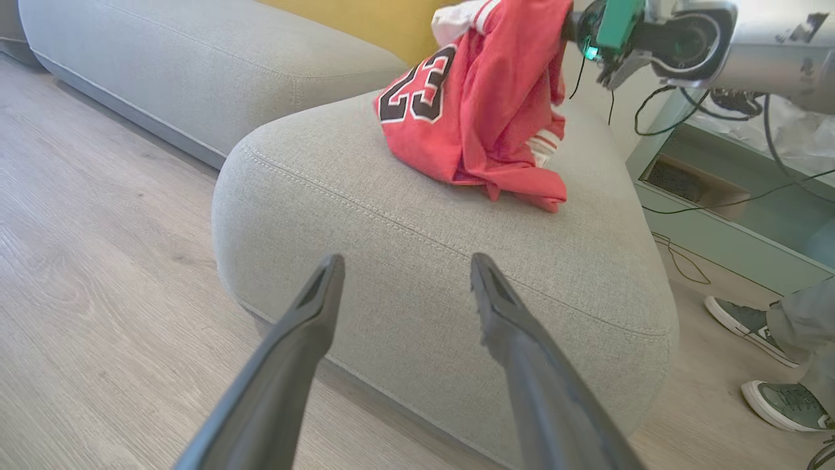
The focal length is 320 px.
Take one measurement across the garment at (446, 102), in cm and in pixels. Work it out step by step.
Physical size ≈ 18.0 cm
Edges: (376, 100), (551, 105)
Size in the image = sqrt((551 - 376)^2 + (105 - 100)^2) = 175 px
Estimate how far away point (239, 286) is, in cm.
41.4
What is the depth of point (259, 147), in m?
0.360
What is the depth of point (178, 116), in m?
0.718
